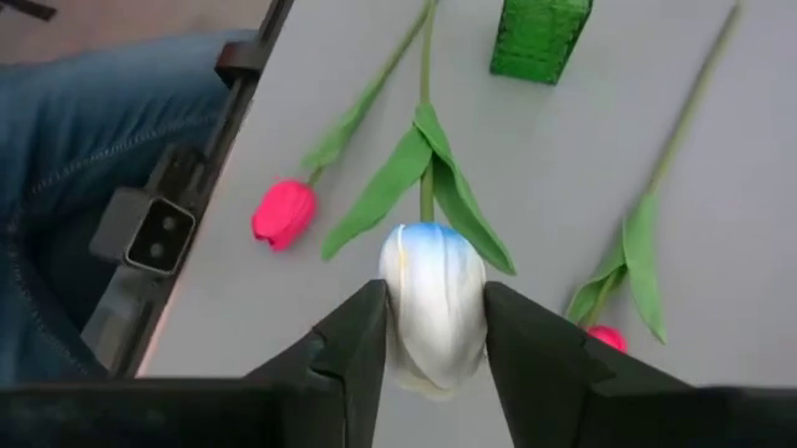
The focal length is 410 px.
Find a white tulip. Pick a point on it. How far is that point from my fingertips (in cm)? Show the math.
Where the fingertips would meet: pixel (440, 295), depth ≈ 10.9 cm
White tulip: pixel (430, 303), depth ≈ 9.8 cm
Forward = object depth − fingertip depth = 9.8 − 10.9 = -1.1 cm
Right of the fingertips ≈ -0.3 cm
Down from the fingertips ≈ 0.0 cm
Straight-line distance = √(forward² + right² + down²) = √((-1.1)² + (-0.3)² + 0.0²) = 1.1 cm
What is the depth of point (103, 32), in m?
1.466
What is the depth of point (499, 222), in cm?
27.0
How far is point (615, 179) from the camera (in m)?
0.273
